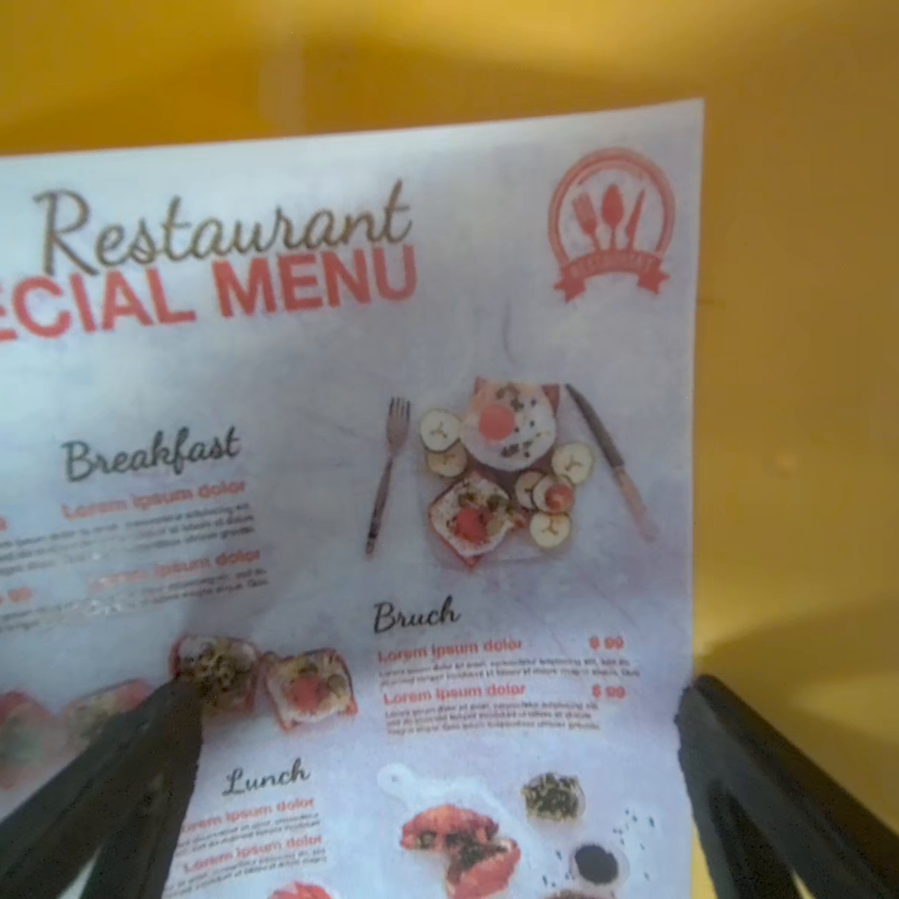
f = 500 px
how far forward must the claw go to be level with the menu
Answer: 0.019 m
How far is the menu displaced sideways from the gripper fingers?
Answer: left by 0.035 m
